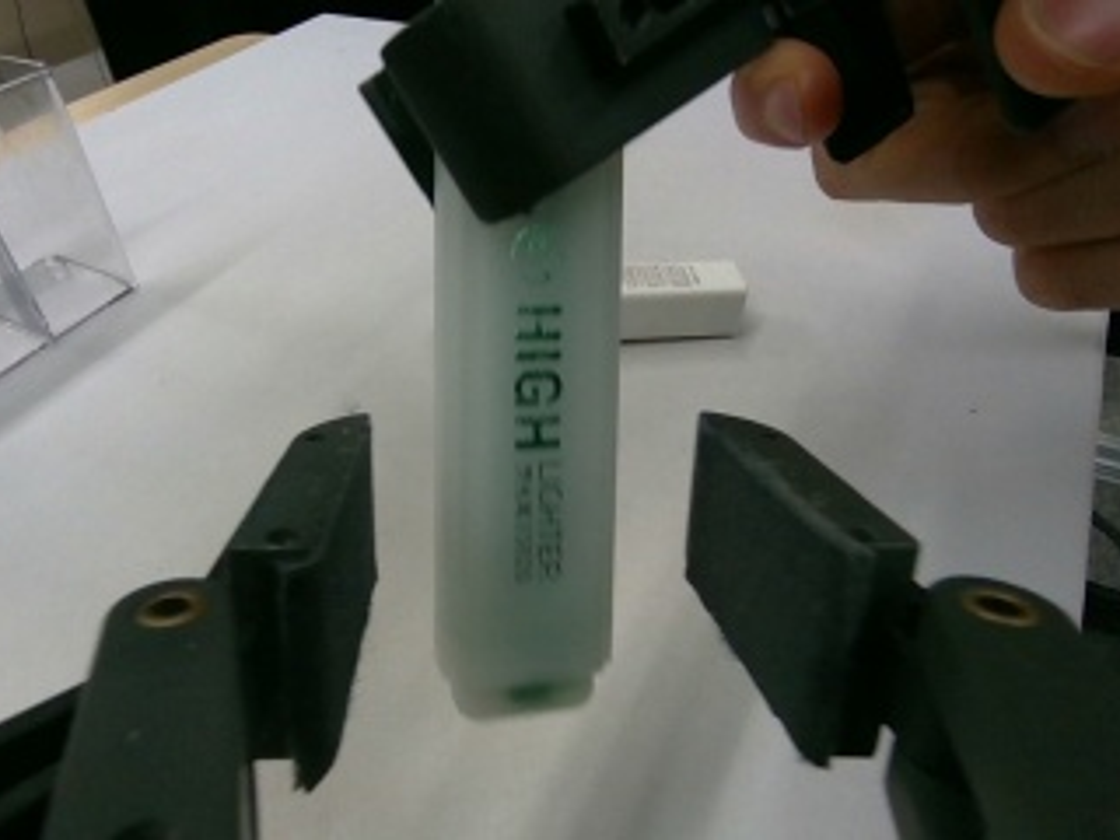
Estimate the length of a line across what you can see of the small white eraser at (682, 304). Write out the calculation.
Actual size ≈ 2.4 cm
Endpoints: (682, 264), (682, 337)
Size in pixels = 337 - 264 = 73 px
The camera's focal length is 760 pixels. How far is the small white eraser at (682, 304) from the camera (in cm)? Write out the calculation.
Depth = focal length * actual size / size in pixels = 760 * 2.4 / 73 = 25.0 cm
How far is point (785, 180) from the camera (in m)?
0.331
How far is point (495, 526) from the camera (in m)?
0.099
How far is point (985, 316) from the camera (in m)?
0.255
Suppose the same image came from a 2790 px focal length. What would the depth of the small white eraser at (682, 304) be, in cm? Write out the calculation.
Depth = focal length * actual size / size in pixels = 2790 * 2.4 / 73 = 91.7 cm
